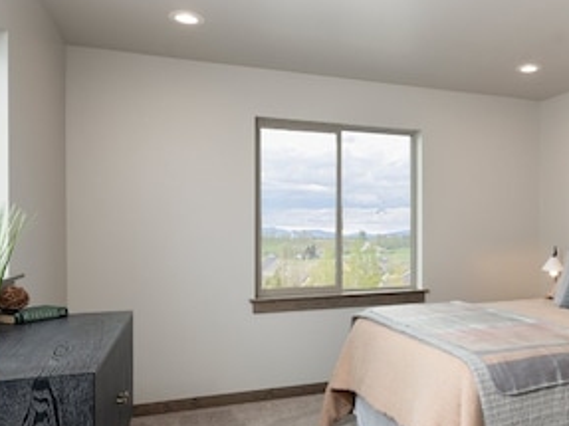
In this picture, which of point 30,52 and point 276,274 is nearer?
point 30,52

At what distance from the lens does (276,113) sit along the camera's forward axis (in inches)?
173

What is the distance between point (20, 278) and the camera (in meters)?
2.87

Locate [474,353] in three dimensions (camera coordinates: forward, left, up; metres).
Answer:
(2.11, -0.79, -0.58)

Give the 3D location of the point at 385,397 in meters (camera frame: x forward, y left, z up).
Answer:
(2.66, -0.51, -0.94)

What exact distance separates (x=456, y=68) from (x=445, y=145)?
2.56ft

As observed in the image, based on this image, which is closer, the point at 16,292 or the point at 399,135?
the point at 16,292

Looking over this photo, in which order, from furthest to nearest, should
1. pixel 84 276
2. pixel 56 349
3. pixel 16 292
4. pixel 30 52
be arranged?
pixel 84 276 > pixel 30 52 > pixel 16 292 > pixel 56 349

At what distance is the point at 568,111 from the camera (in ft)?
14.6

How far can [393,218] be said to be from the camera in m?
4.63

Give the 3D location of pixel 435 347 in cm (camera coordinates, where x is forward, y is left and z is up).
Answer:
(236, -69, -61)

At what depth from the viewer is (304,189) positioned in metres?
4.49

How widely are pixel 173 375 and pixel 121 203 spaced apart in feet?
4.12

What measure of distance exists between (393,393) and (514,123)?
321 centimetres

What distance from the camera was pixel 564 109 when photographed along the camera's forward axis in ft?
14.8

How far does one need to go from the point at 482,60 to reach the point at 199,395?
317 centimetres

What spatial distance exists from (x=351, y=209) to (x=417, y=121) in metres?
0.94

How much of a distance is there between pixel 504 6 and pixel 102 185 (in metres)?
2.85

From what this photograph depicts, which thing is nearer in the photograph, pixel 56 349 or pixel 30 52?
pixel 56 349

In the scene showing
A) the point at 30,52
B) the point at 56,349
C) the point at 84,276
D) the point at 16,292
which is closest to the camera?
the point at 56,349

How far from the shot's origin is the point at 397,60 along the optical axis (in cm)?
398

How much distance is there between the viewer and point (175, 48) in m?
4.08

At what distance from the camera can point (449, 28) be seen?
10.9 ft
